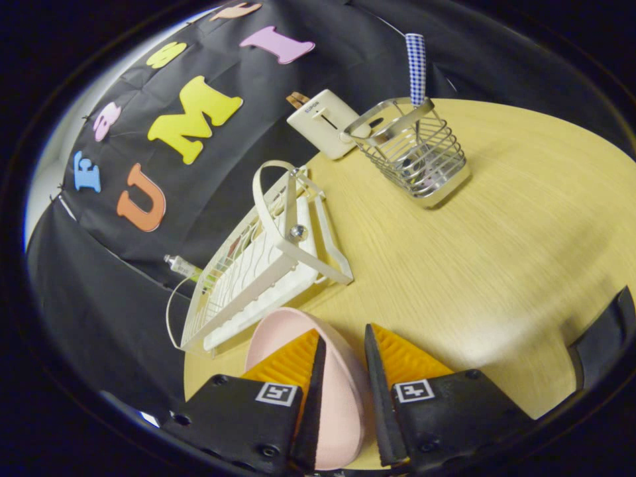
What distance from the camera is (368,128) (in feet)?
1.265

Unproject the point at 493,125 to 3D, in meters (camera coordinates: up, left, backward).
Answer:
(0.181, -0.226, -0.168)

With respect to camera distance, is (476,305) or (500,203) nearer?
(476,305)

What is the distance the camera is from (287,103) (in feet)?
1.913

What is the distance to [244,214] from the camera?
821 millimetres

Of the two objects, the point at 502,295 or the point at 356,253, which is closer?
the point at 502,295

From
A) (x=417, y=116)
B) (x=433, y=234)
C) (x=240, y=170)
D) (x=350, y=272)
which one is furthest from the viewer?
(x=240, y=170)

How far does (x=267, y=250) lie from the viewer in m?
0.389

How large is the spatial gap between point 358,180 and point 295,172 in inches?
4.13

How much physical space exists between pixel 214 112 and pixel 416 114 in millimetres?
768

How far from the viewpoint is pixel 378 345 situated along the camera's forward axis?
0.341ft

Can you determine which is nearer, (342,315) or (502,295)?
(502,295)

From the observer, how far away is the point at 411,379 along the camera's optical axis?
0.221 ft

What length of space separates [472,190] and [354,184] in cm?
20.2

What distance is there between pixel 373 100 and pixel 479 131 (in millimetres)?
573

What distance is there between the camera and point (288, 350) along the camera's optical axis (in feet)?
0.351

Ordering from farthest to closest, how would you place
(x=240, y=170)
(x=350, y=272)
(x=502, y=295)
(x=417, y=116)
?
(x=240, y=170), (x=350, y=272), (x=417, y=116), (x=502, y=295)

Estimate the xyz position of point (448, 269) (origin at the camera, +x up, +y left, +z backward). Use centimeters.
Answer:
(-2.5, -9.4, -13.2)

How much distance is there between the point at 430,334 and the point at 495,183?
0.162 meters

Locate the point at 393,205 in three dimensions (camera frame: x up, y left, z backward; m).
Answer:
(0.044, -0.085, -0.228)

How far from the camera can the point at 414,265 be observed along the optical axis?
157mm

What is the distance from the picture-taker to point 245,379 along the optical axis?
66mm

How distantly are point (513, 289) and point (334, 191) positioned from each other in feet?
1.070
